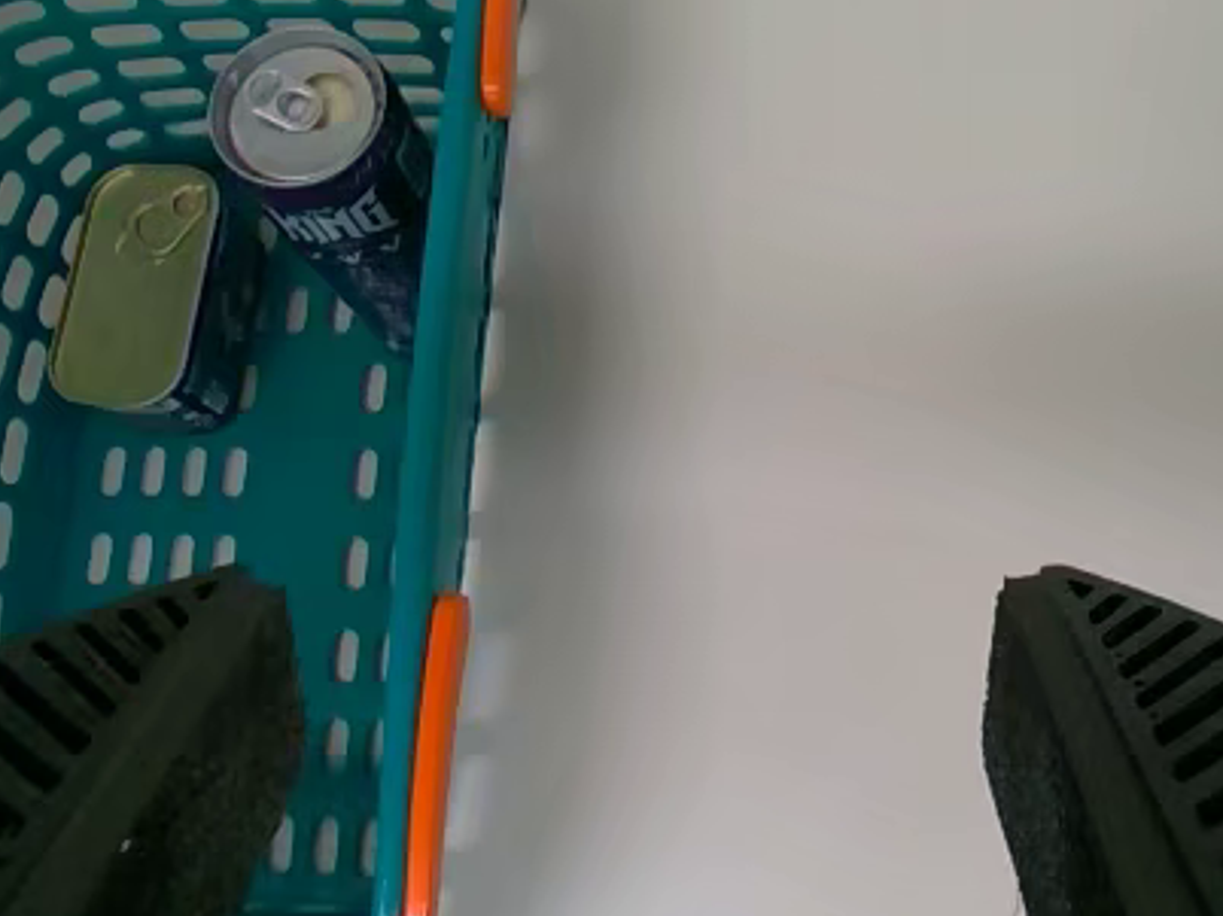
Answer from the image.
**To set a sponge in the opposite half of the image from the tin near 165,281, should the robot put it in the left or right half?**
right

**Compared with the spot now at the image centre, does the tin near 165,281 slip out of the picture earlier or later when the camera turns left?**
later

